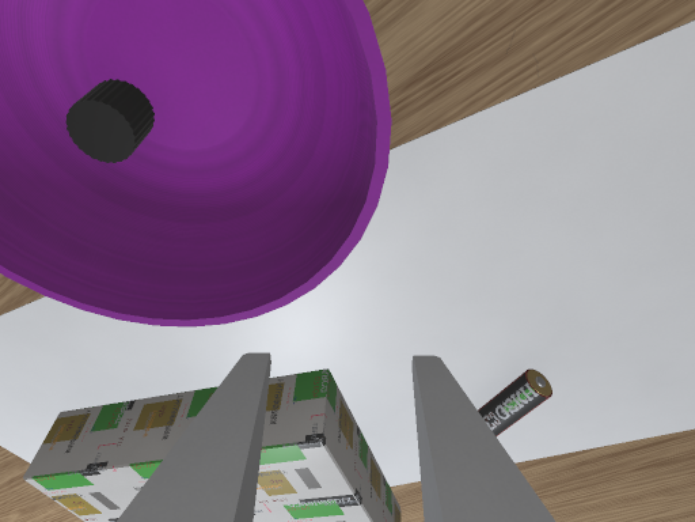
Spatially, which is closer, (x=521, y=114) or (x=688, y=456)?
(x=521, y=114)

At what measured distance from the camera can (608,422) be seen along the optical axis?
0.794 ft

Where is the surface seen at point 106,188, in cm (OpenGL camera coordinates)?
(-7.6, 2.3, -15.4)

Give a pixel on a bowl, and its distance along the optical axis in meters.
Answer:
(213, 159), 0.154 meters

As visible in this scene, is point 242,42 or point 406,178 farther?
point 406,178

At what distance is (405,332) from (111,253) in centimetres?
11.7

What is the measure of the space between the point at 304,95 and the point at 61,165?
77 mm

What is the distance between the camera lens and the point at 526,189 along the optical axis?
0.161 meters

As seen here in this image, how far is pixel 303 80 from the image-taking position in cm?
13.3

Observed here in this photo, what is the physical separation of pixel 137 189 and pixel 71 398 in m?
0.151

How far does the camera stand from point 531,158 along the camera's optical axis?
0.154m

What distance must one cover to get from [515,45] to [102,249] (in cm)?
13.5

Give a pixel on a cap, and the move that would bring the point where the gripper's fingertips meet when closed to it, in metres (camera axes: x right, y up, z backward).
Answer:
(110, 121), offset (-0.062, 0.063, -0.001)

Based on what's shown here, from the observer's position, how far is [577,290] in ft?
0.617

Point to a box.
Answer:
(295, 464)

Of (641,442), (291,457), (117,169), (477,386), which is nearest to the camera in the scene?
(117,169)

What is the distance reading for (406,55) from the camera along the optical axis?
13.6 centimetres

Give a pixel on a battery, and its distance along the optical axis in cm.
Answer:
[516,401], 21.4 cm

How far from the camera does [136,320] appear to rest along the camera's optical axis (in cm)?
14.4

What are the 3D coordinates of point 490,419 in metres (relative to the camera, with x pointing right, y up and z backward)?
(0.066, -0.073, -0.225)

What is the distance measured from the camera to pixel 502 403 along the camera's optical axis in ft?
0.721
